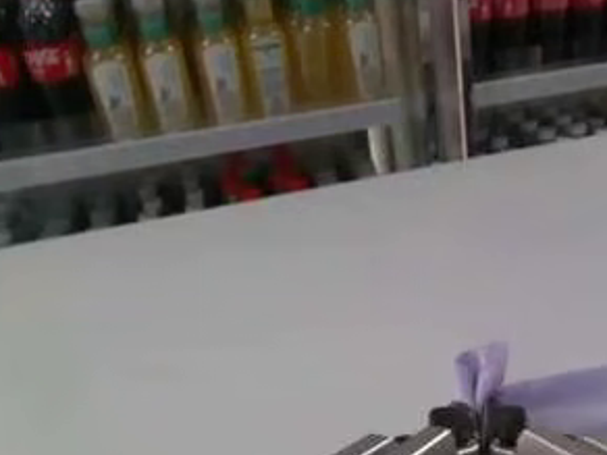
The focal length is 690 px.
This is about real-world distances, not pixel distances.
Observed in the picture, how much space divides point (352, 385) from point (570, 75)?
94.9cm

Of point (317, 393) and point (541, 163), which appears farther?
point (541, 163)

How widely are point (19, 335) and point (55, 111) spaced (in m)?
0.68

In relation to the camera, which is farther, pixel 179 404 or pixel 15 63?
pixel 15 63

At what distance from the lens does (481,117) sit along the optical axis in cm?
138.3

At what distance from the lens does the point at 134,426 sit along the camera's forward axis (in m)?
0.33

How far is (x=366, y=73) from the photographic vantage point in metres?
1.07

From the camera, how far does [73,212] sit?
1.25 meters

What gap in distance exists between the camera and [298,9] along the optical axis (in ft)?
3.44

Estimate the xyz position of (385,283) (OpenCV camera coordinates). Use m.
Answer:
(0.050, 0.034, 0.411)

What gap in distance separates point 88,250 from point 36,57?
0.58m

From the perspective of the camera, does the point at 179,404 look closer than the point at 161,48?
Yes

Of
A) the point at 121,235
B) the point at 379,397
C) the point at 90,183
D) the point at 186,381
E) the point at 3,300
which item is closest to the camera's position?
the point at 379,397

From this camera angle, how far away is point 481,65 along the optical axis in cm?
110.3

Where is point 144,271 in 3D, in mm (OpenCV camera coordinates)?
(-100, 29, 474)

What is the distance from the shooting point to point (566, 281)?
380 mm

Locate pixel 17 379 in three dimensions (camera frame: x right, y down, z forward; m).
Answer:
(-0.143, 0.078, 0.382)

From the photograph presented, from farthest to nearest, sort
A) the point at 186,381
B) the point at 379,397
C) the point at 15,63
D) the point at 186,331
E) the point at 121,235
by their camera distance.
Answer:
the point at 15,63 → the point at 121,235 → the point at 186,331 → the point at 186,381 → the point at 379,397

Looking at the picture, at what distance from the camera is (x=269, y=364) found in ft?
1.16

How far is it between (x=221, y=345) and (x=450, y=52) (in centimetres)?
70.8

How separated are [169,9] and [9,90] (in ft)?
0.79

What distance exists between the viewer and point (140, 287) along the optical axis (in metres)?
0.45

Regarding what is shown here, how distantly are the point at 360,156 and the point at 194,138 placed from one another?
37.5 centimetres
